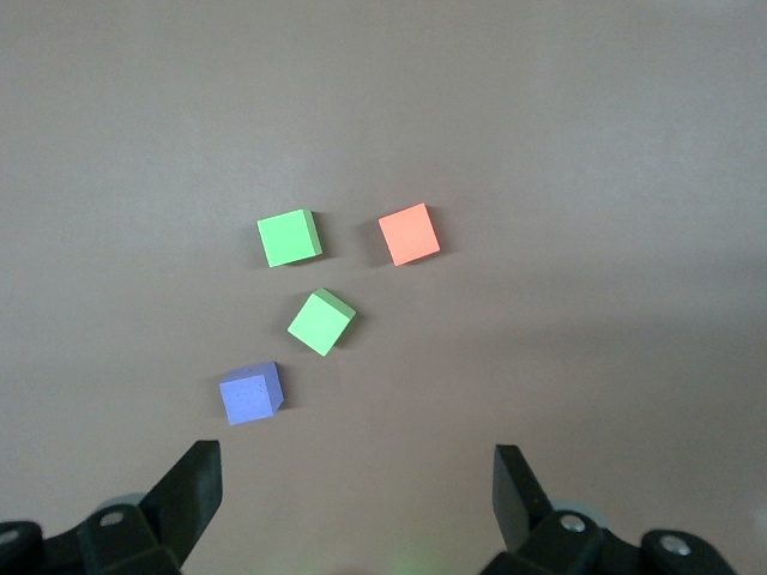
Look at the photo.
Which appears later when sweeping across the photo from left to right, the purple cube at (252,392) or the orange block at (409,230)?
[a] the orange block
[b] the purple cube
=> a
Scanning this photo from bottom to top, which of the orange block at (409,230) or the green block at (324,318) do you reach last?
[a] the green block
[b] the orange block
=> b
